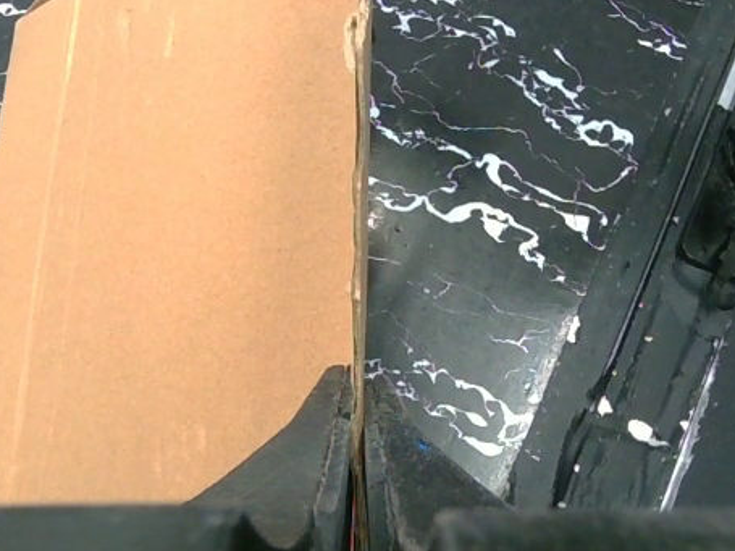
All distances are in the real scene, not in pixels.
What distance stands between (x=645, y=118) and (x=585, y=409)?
23.1 centimetres

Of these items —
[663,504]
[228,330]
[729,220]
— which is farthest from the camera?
[729,220]

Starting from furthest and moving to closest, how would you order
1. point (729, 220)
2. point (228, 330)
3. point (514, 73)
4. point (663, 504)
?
point (514, 73) > point (729, 220) > point (663, 504) > point (228, 330)

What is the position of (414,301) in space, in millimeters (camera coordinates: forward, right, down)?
(500, 34, 19)

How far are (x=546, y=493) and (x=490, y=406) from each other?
0.07m

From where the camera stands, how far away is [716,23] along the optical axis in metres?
0.57

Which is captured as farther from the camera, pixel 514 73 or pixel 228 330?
pixel 514 73

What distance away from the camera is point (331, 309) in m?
0.14

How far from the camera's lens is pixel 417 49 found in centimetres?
55.8

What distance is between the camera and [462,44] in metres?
0.56

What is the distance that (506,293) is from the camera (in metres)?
0.50

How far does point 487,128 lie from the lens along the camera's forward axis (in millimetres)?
539

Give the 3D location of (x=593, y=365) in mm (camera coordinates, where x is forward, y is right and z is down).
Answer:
(493, 161, 64)

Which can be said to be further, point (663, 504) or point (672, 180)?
point (672, 180)

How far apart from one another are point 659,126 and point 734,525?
56.4 centimetres

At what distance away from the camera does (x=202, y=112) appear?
0.644ft

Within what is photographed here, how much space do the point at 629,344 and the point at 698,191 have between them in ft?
0.44

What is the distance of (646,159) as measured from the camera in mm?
533

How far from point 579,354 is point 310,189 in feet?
1.25

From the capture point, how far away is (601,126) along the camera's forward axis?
0.54 m

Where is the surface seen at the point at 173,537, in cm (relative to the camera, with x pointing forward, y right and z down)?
(3.3, -0.9, 1.2)

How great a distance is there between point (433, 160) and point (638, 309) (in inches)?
7.31

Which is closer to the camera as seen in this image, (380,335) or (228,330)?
(228,330)
